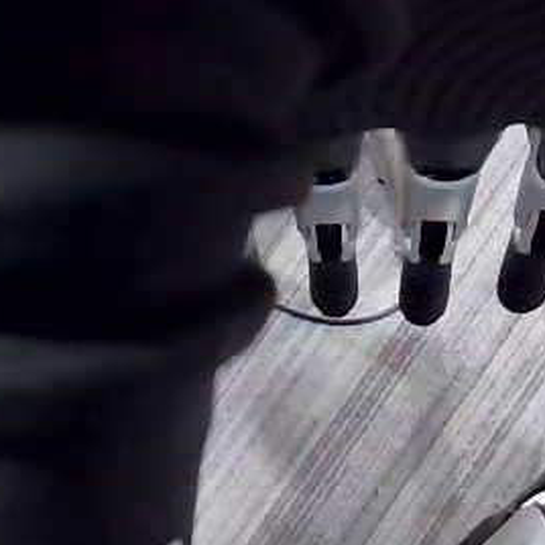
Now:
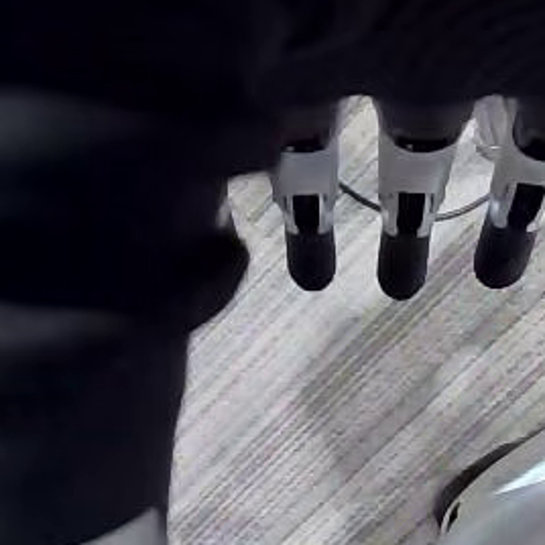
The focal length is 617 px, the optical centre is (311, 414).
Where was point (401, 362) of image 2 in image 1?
[369, 454]
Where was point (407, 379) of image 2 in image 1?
[379, 469]
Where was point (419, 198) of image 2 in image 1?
moved
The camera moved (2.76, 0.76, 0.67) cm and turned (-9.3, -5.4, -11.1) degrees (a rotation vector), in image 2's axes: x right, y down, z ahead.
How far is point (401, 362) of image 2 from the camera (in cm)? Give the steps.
In image 1: (369, 454)
Lens distortion: small
Corrected for the turn = (369, 454) rotated by (9.3, 5.4, 11.1) degrees = (429, 370)
Shift in x = 429 - 401 = 28 px
Pixels from centre = 429 - 311 = 118 px
Depth = (focal length * move right - pixels from centre * move ahead) / shift = (617 * 2.76 - 118 * 0.67) / 28 = (1702.92 - 79.06) / 28 = 1623.86 / 28 = 58.0 cm
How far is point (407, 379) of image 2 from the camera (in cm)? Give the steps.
In image 1: (379, 469)
Lens distortion: small
Corrected for the turn = (379, 469) rotated by (9.3, 5.4, 11.1) degrees = (436, 387)
Shift in x = 436 - 407 = 29 px
Pixels from centre = 436 - 311 = 125 px
Depth = (focal length * move right - pixels from centre * move ahead) / shift = (617 * 2.76 - 125 * 0.67) / 29 = (1702.92 - 83.75) / 29 = 1619.17 / 29 = 55.8 cm
